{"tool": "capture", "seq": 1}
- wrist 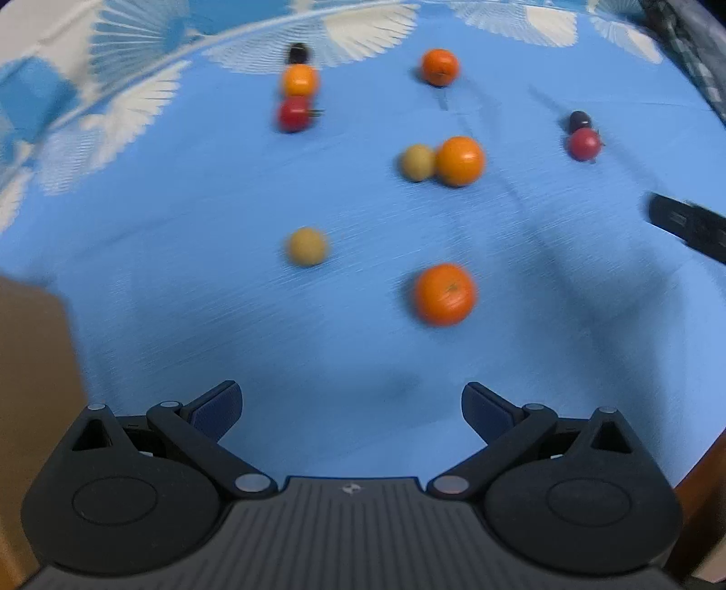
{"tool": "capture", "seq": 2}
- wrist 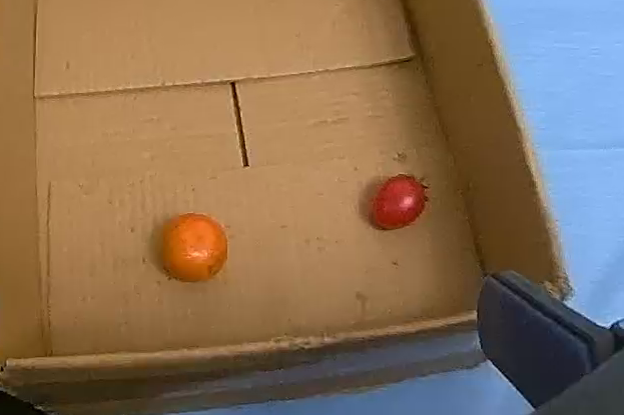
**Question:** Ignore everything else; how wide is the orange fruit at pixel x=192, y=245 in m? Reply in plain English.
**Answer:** Close to 0.039 m.

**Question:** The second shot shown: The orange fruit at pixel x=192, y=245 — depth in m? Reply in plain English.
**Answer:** Around 0.408 m.

